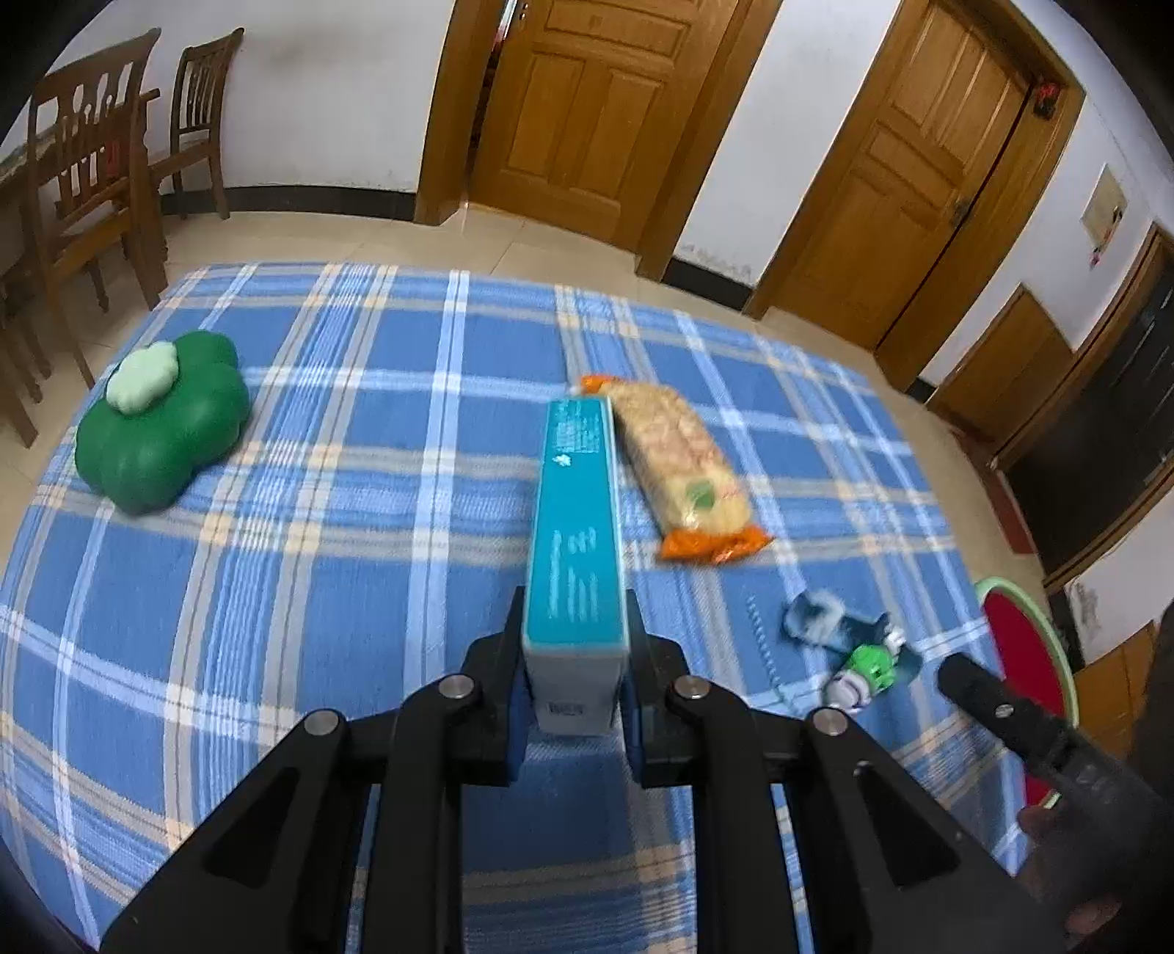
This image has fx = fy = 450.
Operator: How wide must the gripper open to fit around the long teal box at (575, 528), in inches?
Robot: Around 0.8 in, I'd say.
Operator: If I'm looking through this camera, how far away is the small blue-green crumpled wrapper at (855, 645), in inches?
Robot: It's 6.3 in away.
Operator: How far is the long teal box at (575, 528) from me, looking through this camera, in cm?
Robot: That's 10.6 cm.
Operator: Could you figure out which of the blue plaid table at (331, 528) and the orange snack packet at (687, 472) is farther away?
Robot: The orange snack packet is the more distant one.
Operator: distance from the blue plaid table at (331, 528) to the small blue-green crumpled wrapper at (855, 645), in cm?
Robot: About 21.4 cm, straight-line.
